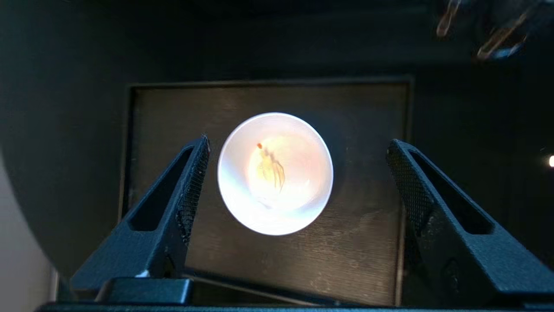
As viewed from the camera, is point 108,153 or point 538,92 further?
point 108,153

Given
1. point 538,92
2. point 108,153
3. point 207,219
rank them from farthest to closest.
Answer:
point 108,153 → point 207,219 → point 538,92

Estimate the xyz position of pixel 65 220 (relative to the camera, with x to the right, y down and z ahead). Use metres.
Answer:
(-0.345, 0.101, 0.451)

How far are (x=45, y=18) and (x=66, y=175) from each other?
11.39 inches

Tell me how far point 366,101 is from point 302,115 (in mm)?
72

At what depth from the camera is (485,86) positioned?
0.893 feet

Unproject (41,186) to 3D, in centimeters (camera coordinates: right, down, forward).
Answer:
(-40.4, 4.9, 47.5)

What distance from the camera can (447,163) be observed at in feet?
0.913

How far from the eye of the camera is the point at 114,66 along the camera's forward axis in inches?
17.21

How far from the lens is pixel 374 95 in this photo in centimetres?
29.9

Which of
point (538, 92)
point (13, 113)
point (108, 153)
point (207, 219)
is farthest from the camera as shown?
point (13, 113)

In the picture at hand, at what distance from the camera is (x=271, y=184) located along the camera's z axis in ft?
1.070

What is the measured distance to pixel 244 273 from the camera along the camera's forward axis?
1.116 ft

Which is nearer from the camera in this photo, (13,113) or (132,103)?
(132,103)

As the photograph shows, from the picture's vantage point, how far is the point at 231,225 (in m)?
0.349

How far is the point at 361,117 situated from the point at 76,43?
485mm

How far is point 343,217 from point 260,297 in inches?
5.50

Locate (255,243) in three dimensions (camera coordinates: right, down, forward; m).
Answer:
(-0.027, 0.103, 0.337)

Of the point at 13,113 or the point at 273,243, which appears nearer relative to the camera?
the point at 273,243

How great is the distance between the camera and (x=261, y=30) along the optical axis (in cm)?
35.9

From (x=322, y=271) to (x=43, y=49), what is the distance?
0.597 meters

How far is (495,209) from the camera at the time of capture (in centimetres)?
26.1

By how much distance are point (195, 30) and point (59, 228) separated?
388mm
